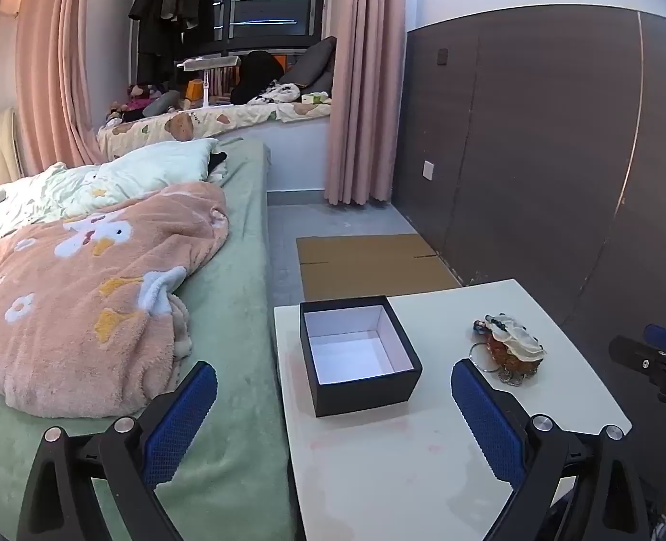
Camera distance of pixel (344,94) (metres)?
1.412 m.
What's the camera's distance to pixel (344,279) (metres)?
1.241 m.
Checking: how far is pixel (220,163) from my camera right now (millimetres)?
930 mm.
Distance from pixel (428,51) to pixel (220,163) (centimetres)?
123.6 cm.
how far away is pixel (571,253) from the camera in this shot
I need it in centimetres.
65.1 cm.
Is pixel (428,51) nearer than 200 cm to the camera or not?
Yes.
